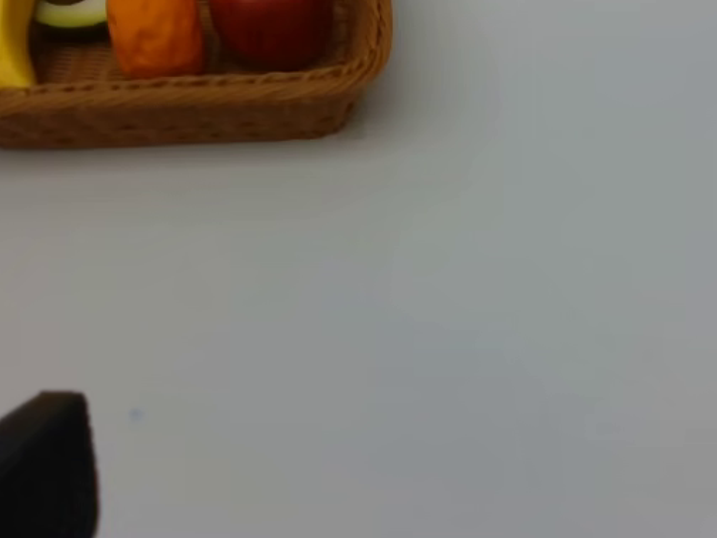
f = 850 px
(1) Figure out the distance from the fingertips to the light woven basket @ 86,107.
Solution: About 43.0 centimeters
